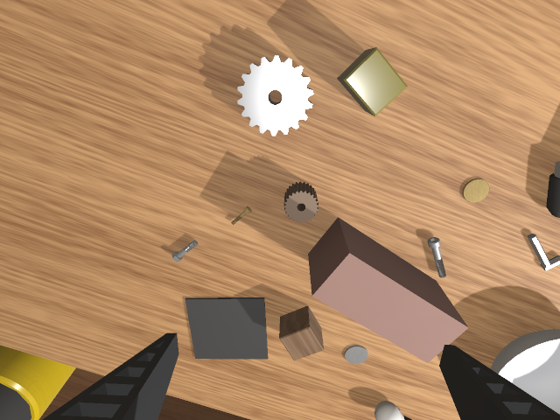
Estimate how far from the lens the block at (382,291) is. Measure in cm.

About 23.0 cm.

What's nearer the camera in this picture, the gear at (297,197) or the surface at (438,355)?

The gear at (297,197).

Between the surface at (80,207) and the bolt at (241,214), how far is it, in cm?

About 13.4 cm.

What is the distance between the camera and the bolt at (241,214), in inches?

About 10.6 in.

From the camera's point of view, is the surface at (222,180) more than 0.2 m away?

Yes.

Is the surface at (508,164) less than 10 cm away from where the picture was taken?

No.

